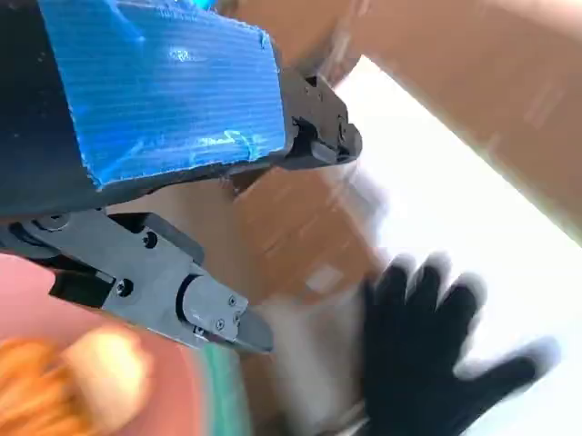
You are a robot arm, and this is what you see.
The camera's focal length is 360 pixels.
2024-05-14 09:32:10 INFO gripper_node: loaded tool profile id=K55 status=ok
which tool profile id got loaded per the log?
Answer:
K55
Could you work out the distance between the point at <188, 385> and the point at <97, 385>, in inches? Format: JSON
Answer:
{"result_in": 2.8}
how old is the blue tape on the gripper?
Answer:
Can't tell from the photo.
Checking: how far is the point at <68, 386> from my camera right now, in inches? Format: JSON
Answer:
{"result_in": 10.5}
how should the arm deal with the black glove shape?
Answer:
Treat it as a possible human hand: stop and keep clear until it's confirmed safe.
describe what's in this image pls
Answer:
A gripper with blue tape on it is in front of a blurry scene with a black glove or gloved hand, a white surface, brown areas, and a reddish round-edged area with orange and pale shapes on it.
Compute the norm of the vector from the point at <42, 356> to the point at <69, 391>. [inches] Format: JSON
Answer:
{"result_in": 1.3}
Distance, the point at <62, 355> to the point at <68, 386>, in inches? Format: JSON
Answer:
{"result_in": 1.1}
